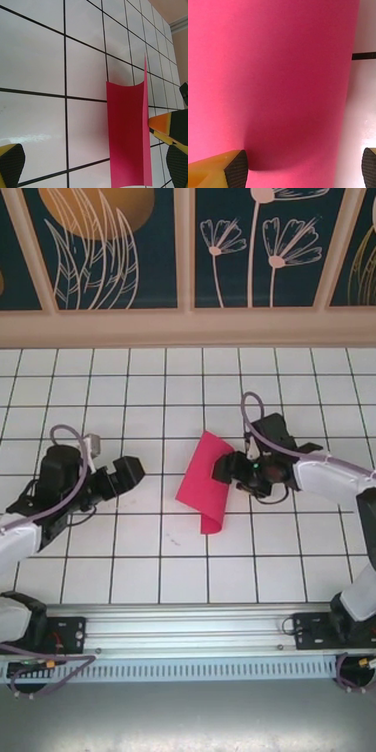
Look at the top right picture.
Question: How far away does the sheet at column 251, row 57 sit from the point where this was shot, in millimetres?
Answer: 86

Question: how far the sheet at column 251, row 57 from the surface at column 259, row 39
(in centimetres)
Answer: 0.9

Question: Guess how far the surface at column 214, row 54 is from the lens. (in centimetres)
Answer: 9.6

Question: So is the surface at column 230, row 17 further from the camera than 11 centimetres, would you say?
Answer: no

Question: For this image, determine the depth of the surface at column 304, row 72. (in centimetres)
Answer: 8.3

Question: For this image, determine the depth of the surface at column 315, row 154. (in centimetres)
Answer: 9.6

